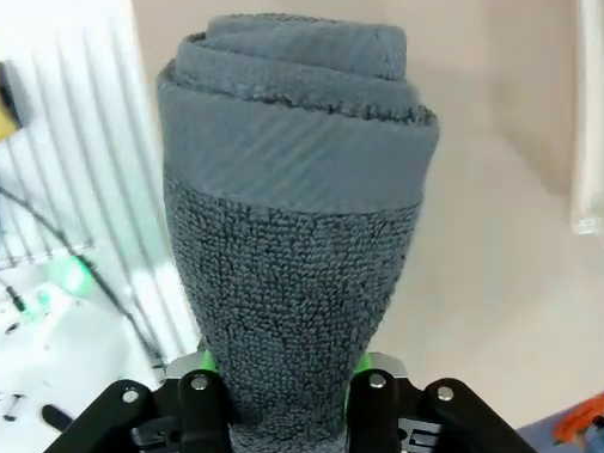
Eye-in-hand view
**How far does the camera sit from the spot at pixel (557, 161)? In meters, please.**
Approximately 0.304 meters.

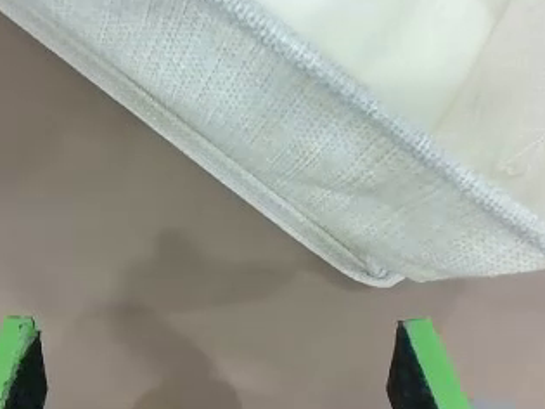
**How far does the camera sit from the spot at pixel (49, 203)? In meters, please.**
Approximately 0.234 meters.

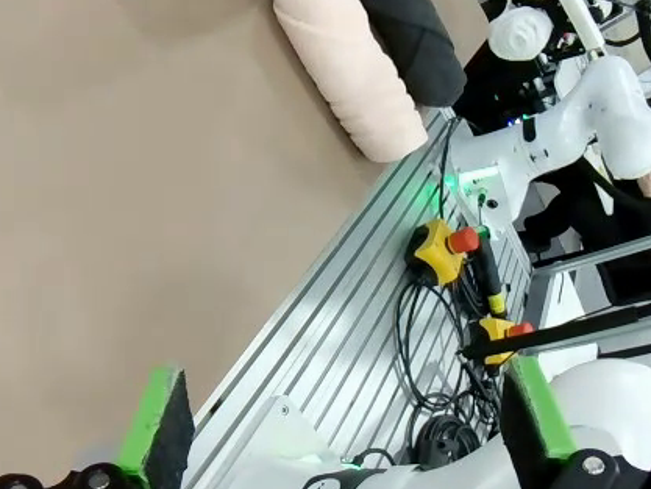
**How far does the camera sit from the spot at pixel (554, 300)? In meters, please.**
Approximately 1.240 meters.

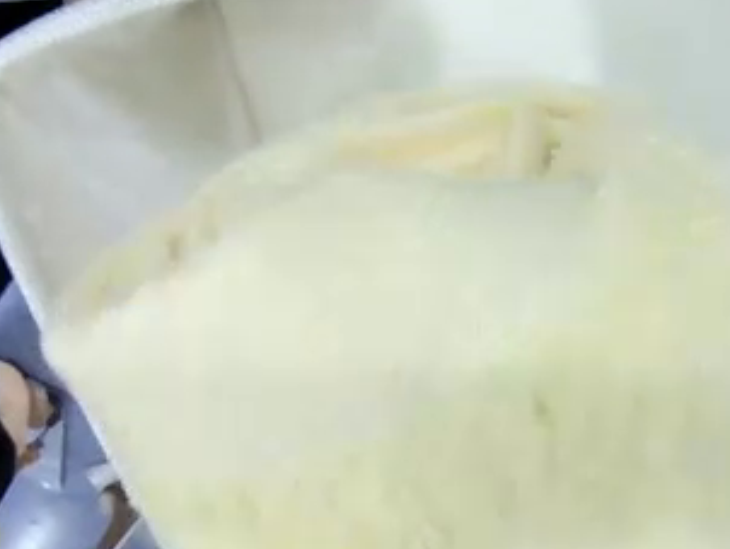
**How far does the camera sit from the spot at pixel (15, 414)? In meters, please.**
Approximately 1.666 meters.

